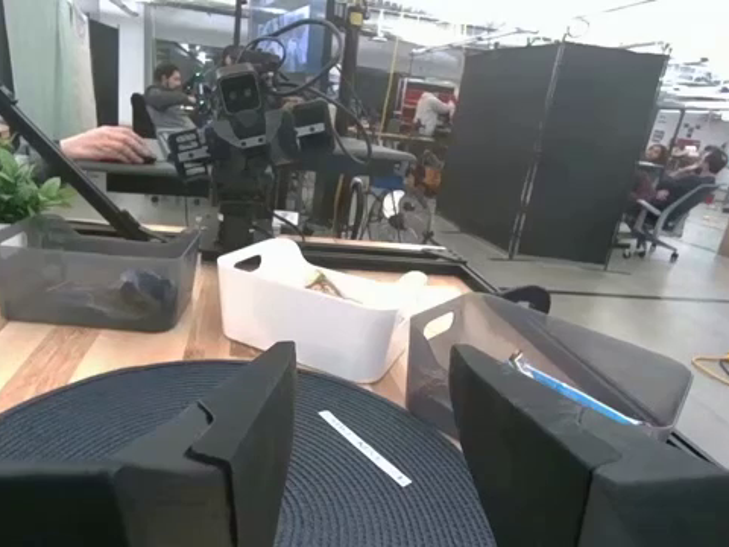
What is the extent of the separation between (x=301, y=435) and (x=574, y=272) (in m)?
4.014

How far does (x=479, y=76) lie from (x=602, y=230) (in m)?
1.605

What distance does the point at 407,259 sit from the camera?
836 mm

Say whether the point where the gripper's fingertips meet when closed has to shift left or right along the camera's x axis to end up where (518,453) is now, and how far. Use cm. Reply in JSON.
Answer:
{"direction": "right", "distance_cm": 2.1}

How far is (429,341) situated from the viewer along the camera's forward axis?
468mm

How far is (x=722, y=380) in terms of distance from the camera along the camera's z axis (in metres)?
2.606

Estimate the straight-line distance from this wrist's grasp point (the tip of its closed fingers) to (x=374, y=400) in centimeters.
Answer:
34.0

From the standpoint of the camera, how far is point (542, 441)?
0.071m

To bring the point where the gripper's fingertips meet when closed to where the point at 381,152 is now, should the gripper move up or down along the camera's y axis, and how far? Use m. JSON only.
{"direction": "up", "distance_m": 0.325}

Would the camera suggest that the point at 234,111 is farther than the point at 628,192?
No

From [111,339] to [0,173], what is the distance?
0.236 meters

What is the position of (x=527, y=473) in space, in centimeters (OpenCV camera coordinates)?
(2.4, 3.0, 7.5)

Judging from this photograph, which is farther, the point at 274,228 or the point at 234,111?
the point at 274,228

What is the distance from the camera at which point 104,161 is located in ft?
3.236

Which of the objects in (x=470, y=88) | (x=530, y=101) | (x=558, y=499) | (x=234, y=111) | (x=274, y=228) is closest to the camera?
(x=558, y=499)

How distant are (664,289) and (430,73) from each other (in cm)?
260.7

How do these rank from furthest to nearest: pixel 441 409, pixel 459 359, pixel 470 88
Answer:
pixel 470 88 → pixel 441 409 → pixel 459 359

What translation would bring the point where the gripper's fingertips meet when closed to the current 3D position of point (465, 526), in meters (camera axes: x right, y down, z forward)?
(0.061, 0.141, 0.207)

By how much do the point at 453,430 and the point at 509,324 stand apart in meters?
0.129

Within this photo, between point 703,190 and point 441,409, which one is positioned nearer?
point 441,409

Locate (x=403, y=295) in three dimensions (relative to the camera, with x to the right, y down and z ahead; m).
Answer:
(0.042, 0.024, 0.550)

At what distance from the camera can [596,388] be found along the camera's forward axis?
44.6cm

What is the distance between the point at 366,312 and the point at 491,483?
347 mm

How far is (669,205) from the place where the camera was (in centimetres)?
473.6

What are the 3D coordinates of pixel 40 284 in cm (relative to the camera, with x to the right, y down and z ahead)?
(-31.9, 1.1, 46.1)

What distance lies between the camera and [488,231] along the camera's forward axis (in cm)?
425.2

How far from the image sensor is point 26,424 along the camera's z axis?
0.334 meters
